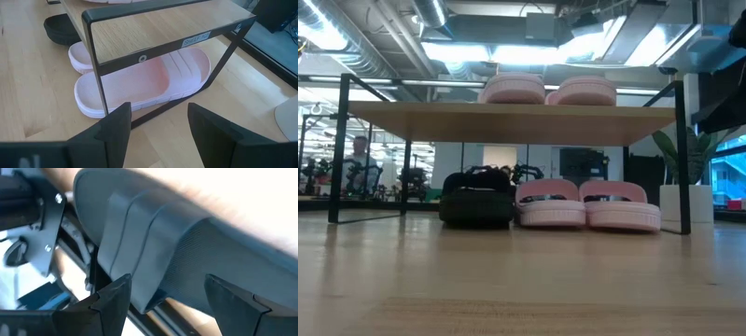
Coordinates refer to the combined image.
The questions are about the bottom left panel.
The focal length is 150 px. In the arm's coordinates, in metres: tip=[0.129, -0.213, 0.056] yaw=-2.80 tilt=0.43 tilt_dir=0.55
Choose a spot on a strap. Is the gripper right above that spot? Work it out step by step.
Strap: at (130, 238)
Going straight down, the gripper lands at: (178, 256)
Offset right in the picture ≈ -0.036 m
Offset up in the picture ≈ 0.022 m
Picture right, in the arm's axes = (cos(yaw), sin(yaw)) = (cos(-2.80), sin(-2.80)) = (-0.942, -0.335)
Picture up, in the arm's axes = (-sin(yaw), cos(yaw)) = (0.335, -0.942)
Move = offset right × picture right + offset up × picture up = -0.036 × (-0.942, -0.335) + 0.022 × (0.335, -0.942) = (0.041, -0.009) m
New position = tip + move = (0.129, -0.213) + (0.041, -0.009) = (0.170, -0.222) m
Distance to move = √(0.041² + (-0.009)²) = 0.042 m
Lined up (within 0.02 m)? 0.042 ≥ 0.02, so no
